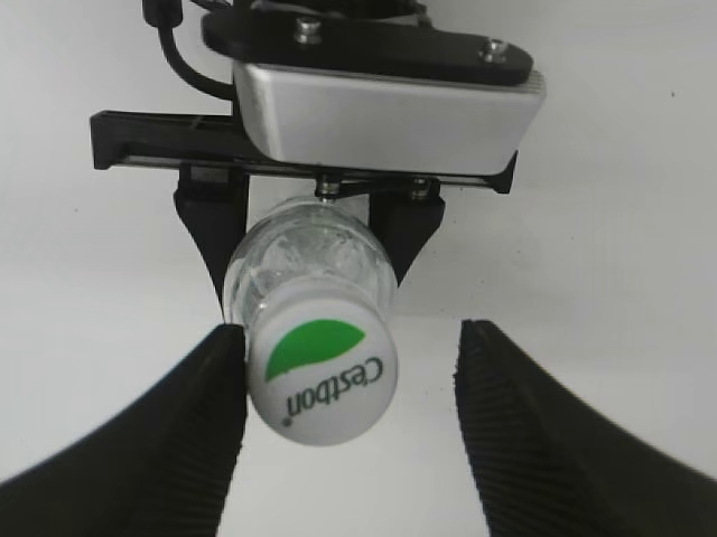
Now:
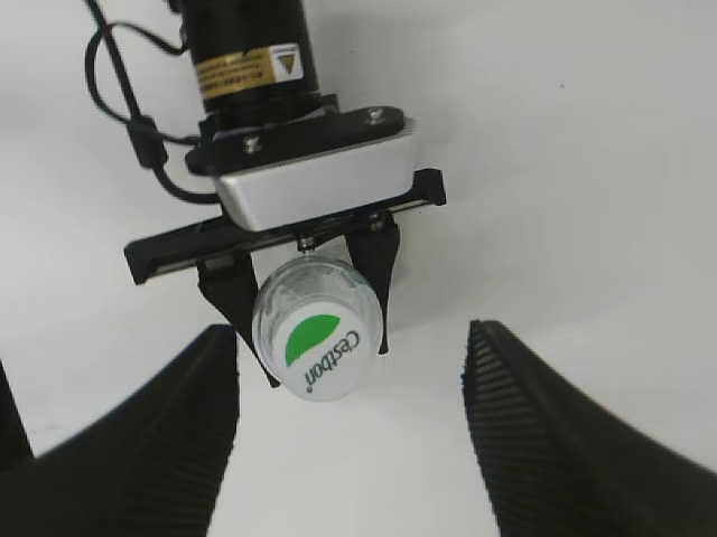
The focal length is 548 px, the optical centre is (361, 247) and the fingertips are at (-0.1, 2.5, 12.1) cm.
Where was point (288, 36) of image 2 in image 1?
out of view
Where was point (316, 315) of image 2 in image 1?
[330, 319]
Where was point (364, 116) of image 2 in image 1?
[478, 46]
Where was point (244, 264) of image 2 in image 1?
[241, 189]
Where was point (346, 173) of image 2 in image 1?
[427, 122]
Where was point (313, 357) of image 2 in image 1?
[307, 378]
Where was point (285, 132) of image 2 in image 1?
[357, 32]
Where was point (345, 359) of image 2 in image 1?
[353, 396]
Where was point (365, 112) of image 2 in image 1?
[481, 40]
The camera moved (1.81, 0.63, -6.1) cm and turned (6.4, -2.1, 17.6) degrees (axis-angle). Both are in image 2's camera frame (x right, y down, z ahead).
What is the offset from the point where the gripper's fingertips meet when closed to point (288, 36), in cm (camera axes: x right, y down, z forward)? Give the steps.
Same point in image 1: out of view, so can't triangulate
Depth by eye ≈ 24.0 cm
Right of the camera = (x - centre x) · depth / focal length = (288 - 361) · 24.0 / 548 = -3.2 cm
Down from the camera = (y - centre y) · depth / focal length = (36 - 247) · 24.0 / 548 = -9.2 cm
Offset = (right, down, depth) - fingertips = (-3.2, -9.2, 24.0) - (-0.1, 2.5, 12.1) = (-3.1, -11.7, 11.9) cm
Is that point where the fingertips would close? no
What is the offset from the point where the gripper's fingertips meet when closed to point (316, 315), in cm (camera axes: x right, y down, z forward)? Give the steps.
Same point in image 1: (330, 319)
Lens distortion: small
Without the rotation = (330, 319) rotated by (-6.4, 2.1, -17.6) degrees = (383, 385)
Shift in y = 385 - 315 = 70 px
Pixels from centre = 385 - 247 = 138 px
Depth = (focal length · move down - pixels from centre · move ahead) / shift = (548 · 0.63 - 138 · (-6.1)) / 70 = (345.24 - (-841.8)) / 70 = 1187.04 / 70 = 17.0 cm
Right of the camera = (x - centre x) · depth / focal length = (316 - 361) · 17.0 / 548 = -1.4 cm
Down from the camera = (y - centre y) · depth / focal length = (315 - 247) · 17.0 / 548 = 2.1 cm
Offset = (right, down, depth) - fingertips = (-1.4, 2.1, 17.0) - (-0.1, 2.5, 12.1) = (-1.3, -0.4, 4.9) cm
Is that point where the fingertips would close? no
